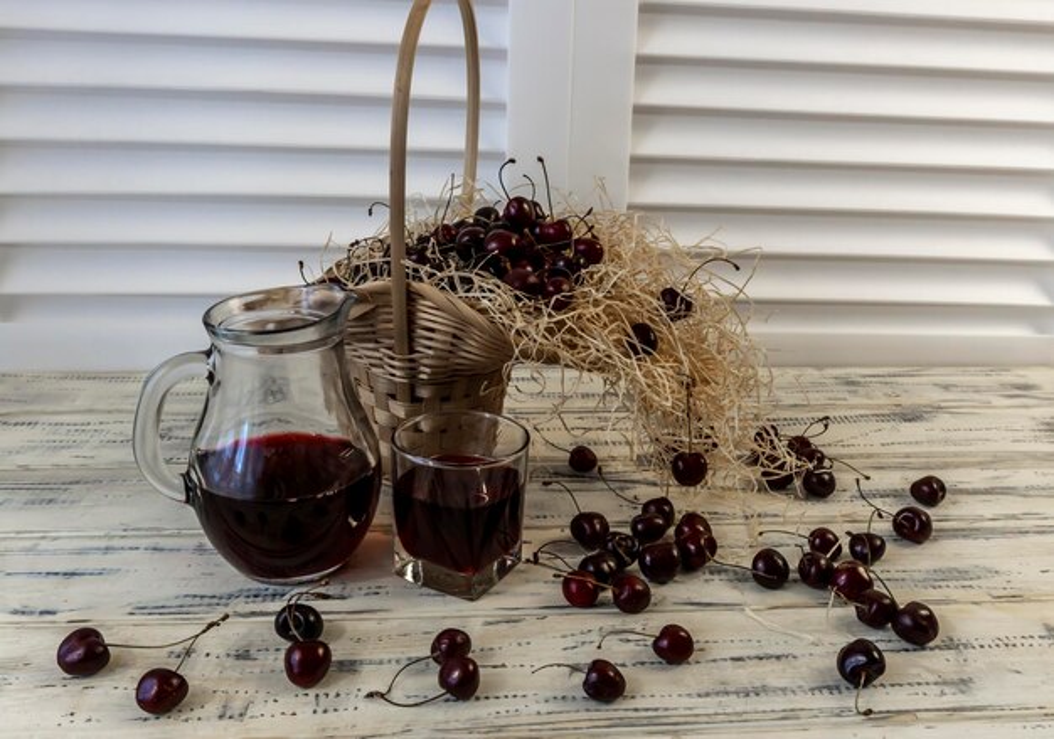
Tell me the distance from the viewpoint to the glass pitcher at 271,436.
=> 30.0 inches
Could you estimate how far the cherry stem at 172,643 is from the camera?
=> 28.8 inches
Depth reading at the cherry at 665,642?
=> 28.4 inches
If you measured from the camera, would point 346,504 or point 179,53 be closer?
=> point 346,504
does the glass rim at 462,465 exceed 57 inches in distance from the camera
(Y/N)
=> N
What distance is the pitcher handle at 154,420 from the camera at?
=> 30.2 inches
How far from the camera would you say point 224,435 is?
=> 30.0 inches
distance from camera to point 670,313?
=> 33.7 inches
